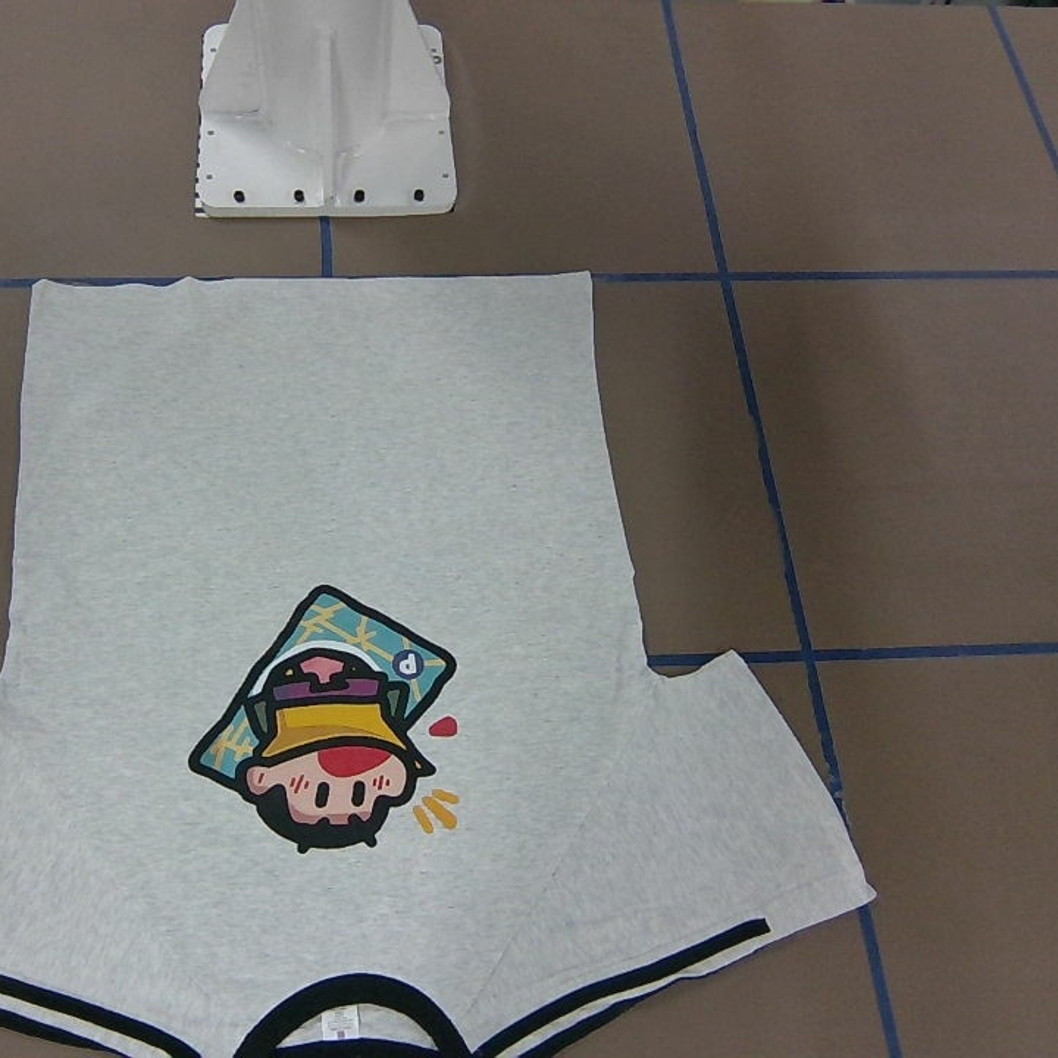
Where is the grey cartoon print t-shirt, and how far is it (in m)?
(325, 710), 0.814 m
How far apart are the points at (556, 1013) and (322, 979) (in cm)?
17.0
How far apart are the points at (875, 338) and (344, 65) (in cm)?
58.0
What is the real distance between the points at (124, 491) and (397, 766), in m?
0.338
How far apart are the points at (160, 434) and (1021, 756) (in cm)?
78.1
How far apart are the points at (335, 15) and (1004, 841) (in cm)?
89.0
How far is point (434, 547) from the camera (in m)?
0.880
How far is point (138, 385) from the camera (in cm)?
93.1
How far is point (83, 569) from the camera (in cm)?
85.9
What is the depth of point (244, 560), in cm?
87.1
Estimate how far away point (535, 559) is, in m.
0.879
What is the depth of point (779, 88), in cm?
113.6
